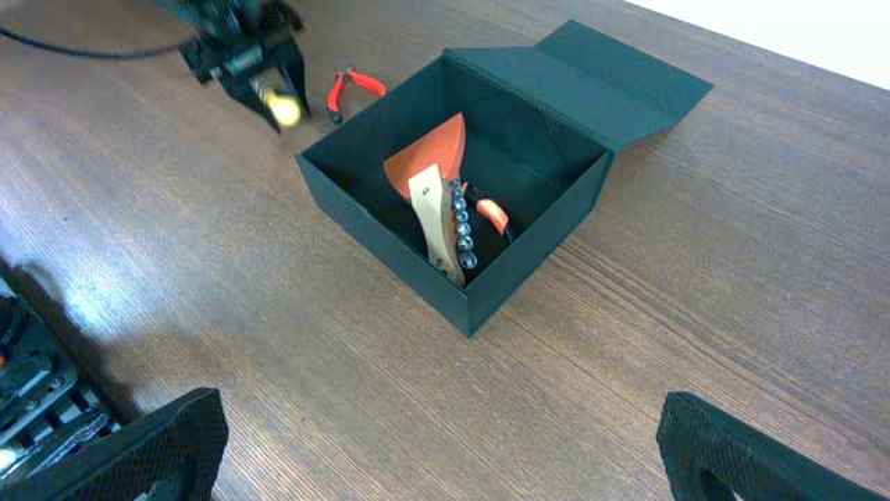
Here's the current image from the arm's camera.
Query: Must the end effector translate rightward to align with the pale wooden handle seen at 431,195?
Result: Nope
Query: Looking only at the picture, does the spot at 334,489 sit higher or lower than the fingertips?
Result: Lower
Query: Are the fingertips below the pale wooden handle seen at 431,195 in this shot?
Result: Yep
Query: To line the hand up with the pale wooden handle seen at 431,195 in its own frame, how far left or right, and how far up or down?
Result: 0.4 in to the left, then 2.1 in down
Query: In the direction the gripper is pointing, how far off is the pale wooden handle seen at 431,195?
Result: 12.5 in
